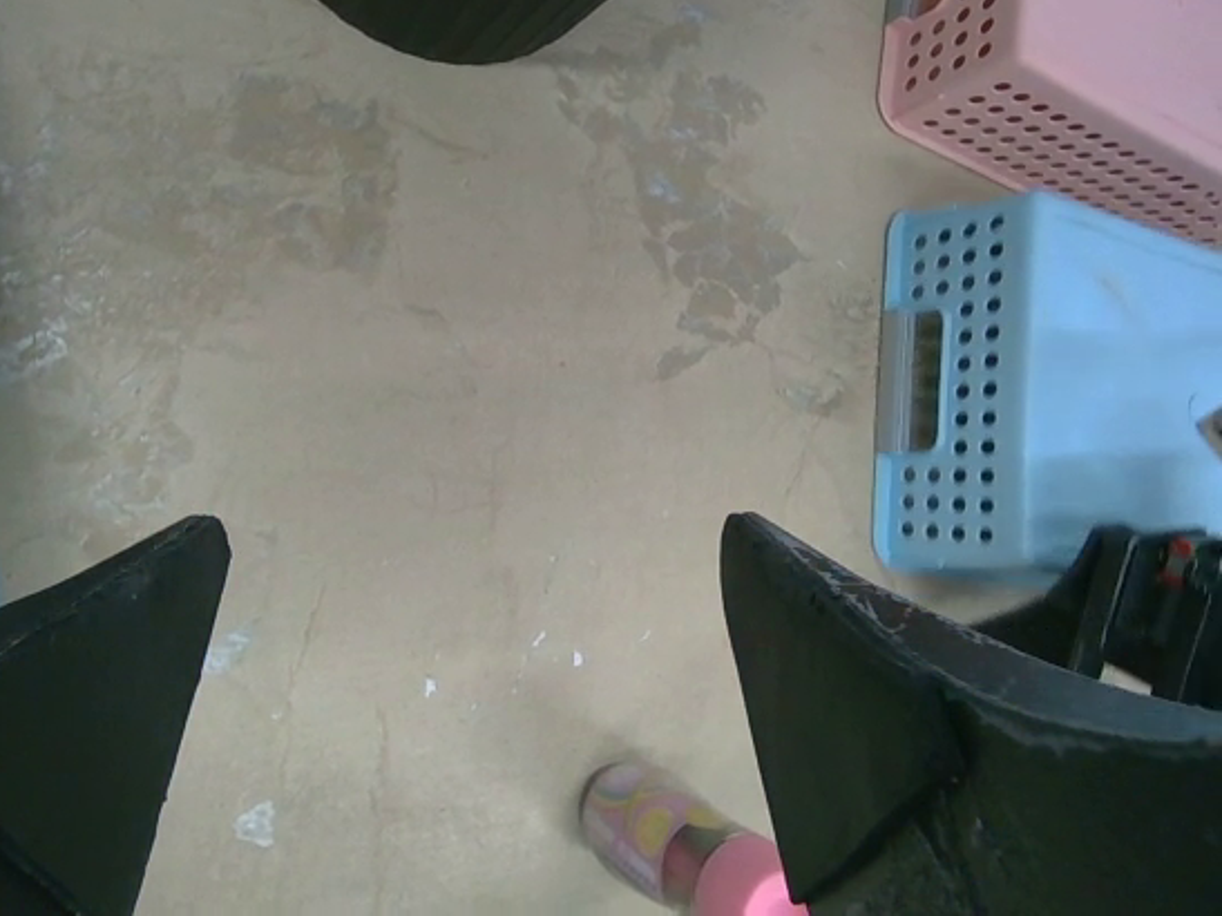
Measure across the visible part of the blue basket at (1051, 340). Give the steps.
True span ≈ 18.7 cm
Edges: (1047, 195), (1047, 568)
Apparent span = 568 - 195 = 373 px
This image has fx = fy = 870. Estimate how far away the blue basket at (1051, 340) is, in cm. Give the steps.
Depth = focal length * true span / apparent span = 870 * 18.7 / 373 = 43.6 cm
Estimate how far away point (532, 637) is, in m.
0.395
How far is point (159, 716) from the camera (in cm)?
12.0
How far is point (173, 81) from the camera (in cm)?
35.6
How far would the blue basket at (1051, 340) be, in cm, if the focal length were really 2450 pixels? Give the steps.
Depth = focal length * true span / apparent span = 2450 * 18.7 / 373 = 122.8 cm
